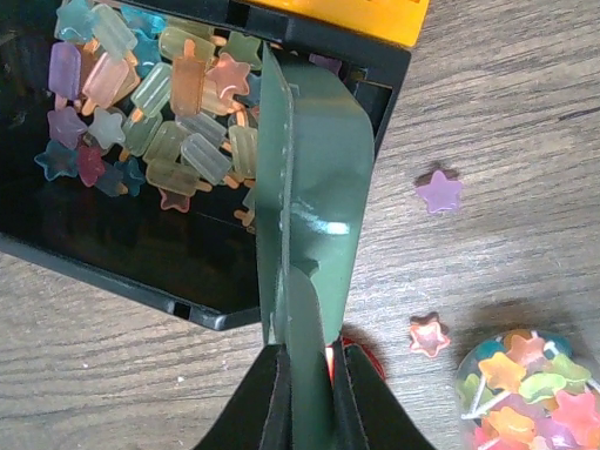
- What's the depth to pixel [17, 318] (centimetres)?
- 31.1 cm
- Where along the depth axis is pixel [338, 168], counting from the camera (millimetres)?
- 114 mm
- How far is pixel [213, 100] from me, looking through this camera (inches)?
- 8.5 in
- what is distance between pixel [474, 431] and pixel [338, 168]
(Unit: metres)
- 0.171 m
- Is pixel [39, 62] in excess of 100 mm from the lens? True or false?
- True
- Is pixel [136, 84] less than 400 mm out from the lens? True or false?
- True
